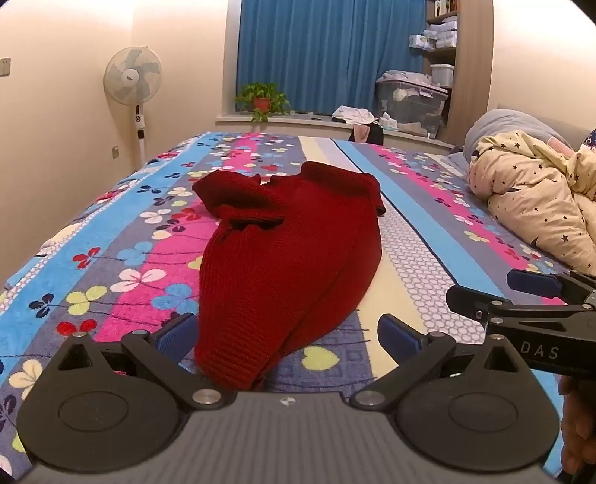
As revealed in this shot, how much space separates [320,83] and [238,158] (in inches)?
73.38

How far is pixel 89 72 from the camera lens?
3.781 ft

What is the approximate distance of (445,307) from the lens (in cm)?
36.3

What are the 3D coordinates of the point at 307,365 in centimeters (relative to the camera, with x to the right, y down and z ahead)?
(1.9, 12.4, 27.5)

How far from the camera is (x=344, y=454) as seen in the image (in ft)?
0.139

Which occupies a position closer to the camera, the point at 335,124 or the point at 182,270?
the point at 182,270

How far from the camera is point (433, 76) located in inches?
80.66

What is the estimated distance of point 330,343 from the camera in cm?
30.2

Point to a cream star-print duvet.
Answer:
[536, 201]

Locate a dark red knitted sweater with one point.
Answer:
(282, 253)

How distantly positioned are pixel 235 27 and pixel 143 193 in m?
2.142

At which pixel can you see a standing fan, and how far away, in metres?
(133, 77), 1.368 metres

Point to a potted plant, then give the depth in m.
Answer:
[262,99], 1.997 m

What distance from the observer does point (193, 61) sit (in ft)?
5.352

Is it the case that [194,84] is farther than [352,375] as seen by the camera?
Yes

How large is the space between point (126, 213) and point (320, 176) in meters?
0.445

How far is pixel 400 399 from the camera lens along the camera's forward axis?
0.059m

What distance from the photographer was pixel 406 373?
0.225 feet

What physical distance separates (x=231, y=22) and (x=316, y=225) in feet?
7.362

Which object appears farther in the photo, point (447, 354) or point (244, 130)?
point (244, 130)

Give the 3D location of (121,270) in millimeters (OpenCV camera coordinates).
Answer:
(-265, 34, 378)

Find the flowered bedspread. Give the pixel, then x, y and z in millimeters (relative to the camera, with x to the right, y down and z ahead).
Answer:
(111, 238), at (-342, -20, 454)
